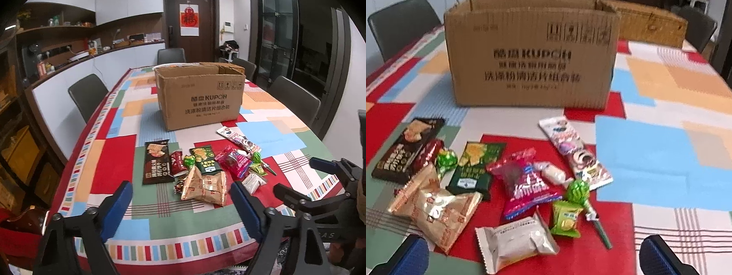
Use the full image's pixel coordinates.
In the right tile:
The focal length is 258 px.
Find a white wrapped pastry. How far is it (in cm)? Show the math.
Pixel: (516, 244)
Opposite edges: (480, 252), (550, 233)
Span in the image = sqrt((550 - 480)**2 + (252 - 233)**2) = 73 px
True span ~ 6.3 cm
Distance = focal length * true span / span in the image = 258 * 6.3 / 73 = 22.3 cm
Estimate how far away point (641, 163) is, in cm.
30.7
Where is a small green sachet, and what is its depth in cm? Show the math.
Pixel: (566, 219)
Opposite edges: (552, 217), (577, 220)
Span in the image = sqrt((577 - 552)**2 + (220 - 217)**2) = 25 px
True span ~ 2.4 cm
Distance = focal length * true span / span in the image = 258 * 2.4 / 25 = 24.8 cm
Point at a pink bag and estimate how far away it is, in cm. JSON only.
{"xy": [524, 187], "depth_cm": 25.0}
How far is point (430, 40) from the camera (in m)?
0.647
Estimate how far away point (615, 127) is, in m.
0.358
